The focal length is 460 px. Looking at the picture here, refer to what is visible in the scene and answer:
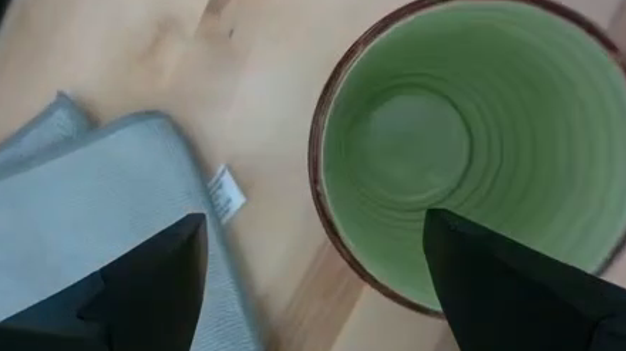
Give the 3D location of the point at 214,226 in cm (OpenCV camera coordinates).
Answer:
(-4.8, 2.5, 22.0)

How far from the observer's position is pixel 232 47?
8.78 inches

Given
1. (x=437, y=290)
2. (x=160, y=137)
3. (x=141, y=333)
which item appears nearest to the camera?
(x=141, y=333)

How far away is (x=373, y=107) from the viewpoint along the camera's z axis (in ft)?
0.724

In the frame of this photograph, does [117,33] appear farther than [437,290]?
Yes

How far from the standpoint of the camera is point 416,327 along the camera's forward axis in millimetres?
235

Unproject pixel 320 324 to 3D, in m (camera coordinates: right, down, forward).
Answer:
(0.003, 0.074, 0.234)

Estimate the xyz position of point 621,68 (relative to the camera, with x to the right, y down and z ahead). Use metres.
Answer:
(0.077, -0.027, 0.121)

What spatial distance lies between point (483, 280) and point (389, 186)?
5.52 inches

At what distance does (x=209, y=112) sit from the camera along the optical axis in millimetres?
226

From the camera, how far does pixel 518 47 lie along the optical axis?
0.465 feet

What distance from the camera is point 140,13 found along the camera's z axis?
0.726 ft

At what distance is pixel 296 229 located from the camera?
0.756 ft

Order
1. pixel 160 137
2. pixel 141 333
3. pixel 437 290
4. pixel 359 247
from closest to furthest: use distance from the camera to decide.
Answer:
pixel 141 333 → pixel 437 290 → pixel 359 247 → pixel 160 137

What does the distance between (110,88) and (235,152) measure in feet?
0.238

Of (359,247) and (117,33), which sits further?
(117,33)

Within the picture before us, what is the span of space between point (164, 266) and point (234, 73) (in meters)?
0.163

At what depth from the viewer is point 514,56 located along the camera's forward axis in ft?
0.484

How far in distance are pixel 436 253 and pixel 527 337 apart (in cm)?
3.1

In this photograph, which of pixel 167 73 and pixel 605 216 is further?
pixel 167 73

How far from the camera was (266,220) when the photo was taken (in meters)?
0.230

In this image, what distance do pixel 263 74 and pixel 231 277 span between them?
100 mm

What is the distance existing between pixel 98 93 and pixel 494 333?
21.1cm
